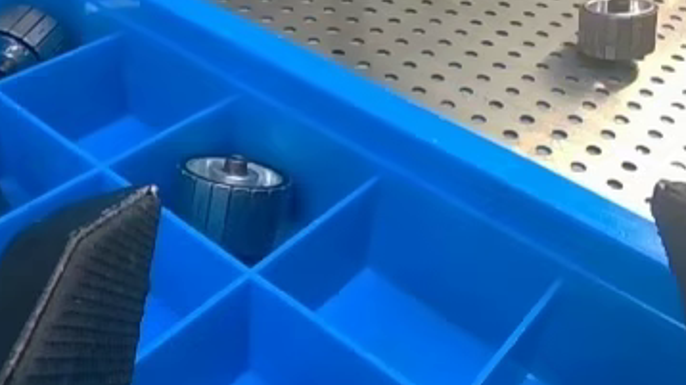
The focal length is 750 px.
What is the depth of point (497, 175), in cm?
18.9
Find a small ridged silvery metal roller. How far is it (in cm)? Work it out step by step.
Pixel: (236, 200)
Endpoints: (181, 181), (283, 225)
Size in pixels = √((283 − 181)² + (225 − 181)²) = 111 px
Physical size ≈ 3.3 cm
Distance from the camera = focal length × physical size / size in pixels = 750 × 3.3 / 111 = 22.3 cm
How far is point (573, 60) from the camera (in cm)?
36.7
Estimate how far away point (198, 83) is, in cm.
24.8
